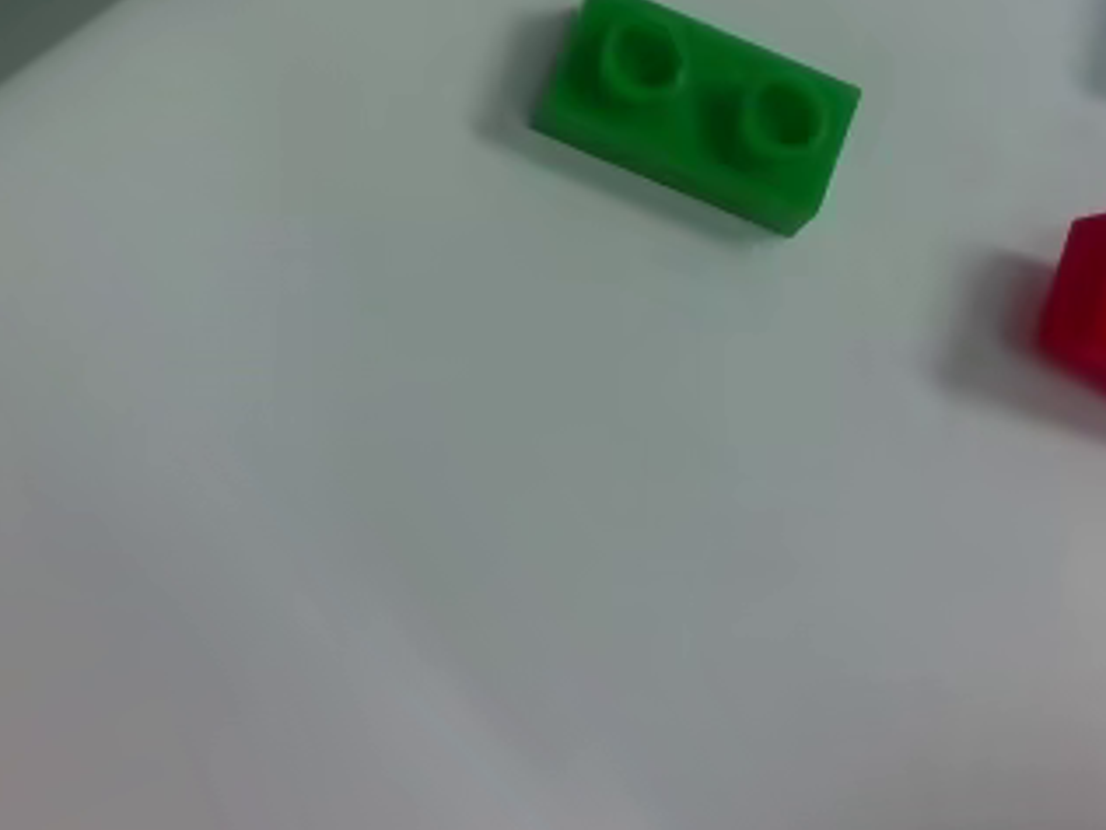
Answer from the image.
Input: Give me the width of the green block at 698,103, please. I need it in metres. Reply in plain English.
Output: The true width of the green block at 698,103 is 0.018m.
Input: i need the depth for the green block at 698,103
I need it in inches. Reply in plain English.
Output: From where the picture was taken, the green block at 698,103 is about 8.9in away.
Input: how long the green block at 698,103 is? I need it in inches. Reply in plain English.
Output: The estimated length of the green block at 698,103 is 1.2in.
